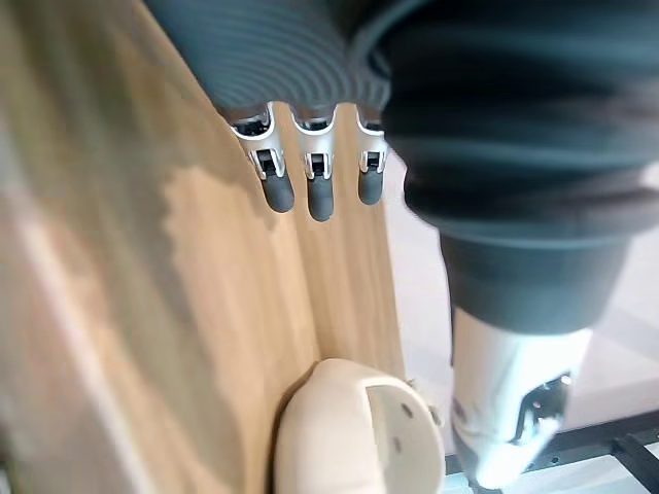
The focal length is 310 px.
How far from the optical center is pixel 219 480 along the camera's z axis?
0.241 feet

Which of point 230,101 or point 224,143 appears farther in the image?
point 224,143

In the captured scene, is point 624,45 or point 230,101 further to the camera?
point 230,101

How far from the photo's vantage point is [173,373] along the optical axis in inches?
2.52

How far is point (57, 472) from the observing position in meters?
0.04

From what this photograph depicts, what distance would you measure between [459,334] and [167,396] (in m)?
0.07

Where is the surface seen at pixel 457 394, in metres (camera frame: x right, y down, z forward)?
(0.033, 0.039, 0.086)

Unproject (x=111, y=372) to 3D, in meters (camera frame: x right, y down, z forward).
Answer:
(-0.041, 0.021, 0.055)

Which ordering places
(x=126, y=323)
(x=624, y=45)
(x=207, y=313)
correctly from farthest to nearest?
(x=207, y=313) → (x=126, y=323) → (x=624, y=45)

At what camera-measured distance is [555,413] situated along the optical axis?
0.263ft

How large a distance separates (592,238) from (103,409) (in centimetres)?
8.0

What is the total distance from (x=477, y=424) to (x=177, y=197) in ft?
0.33

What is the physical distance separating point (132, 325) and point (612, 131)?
84 mm

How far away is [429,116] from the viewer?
0.142ft

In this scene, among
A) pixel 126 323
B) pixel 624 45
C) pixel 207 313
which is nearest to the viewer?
pixel 624 45

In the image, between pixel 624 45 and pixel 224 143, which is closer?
pixel 624 45

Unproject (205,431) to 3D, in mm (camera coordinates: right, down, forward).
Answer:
(-30, 39, 68)

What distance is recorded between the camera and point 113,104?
5.9 cm

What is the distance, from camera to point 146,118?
0.07 metres

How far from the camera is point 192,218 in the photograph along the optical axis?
9.0 cm

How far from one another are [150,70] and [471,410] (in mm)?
109

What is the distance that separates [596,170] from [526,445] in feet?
0.25

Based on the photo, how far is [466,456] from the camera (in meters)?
0.09
